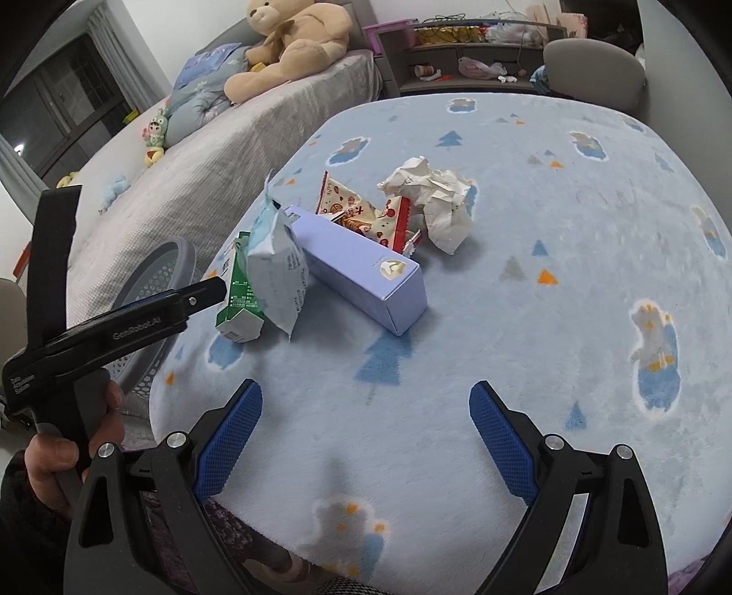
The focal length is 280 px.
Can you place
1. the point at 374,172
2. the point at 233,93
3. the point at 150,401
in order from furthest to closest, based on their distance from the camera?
the point at 233,93 → the point at 374,172 → the point at 150,401

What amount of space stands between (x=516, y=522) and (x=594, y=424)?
71 mm

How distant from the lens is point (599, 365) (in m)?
0.129

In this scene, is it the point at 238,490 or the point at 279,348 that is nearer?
the point at 238,490

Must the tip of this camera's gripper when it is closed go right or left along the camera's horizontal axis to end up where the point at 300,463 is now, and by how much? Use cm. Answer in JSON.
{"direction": "left", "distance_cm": 4.4}

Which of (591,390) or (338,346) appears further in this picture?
(338,346)

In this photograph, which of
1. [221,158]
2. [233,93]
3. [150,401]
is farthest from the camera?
[233,93]

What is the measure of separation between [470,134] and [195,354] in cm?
42.5

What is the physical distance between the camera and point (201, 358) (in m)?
0.235

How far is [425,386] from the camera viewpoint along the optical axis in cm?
16.4

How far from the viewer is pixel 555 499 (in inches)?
1.81

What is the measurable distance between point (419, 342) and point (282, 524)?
15.4 cm

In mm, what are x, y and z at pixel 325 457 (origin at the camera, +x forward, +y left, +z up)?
(156, 26, -94)

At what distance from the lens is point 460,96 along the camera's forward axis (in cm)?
41.2

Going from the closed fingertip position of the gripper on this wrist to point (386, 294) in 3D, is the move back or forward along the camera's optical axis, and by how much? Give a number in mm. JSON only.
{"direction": "forward", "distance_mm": 25}

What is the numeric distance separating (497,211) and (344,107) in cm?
103.7

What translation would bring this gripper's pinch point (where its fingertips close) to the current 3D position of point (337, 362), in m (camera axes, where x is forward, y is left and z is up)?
(0.062, 0.021, -0.002)

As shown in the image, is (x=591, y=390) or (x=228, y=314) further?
(x=228, y=314)

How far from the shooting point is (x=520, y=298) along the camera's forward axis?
0.569ft

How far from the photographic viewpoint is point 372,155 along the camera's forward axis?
33.9 cm

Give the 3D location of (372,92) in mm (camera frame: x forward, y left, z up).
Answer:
(1107, -26, 1070)

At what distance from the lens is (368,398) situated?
0.170m

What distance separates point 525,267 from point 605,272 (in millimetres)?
72

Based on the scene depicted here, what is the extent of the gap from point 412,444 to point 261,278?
13.9cm

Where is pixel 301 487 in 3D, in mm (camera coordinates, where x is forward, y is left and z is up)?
(148, 42, -115)

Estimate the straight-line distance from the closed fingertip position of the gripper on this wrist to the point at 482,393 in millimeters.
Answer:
53

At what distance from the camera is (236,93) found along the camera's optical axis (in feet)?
3.102
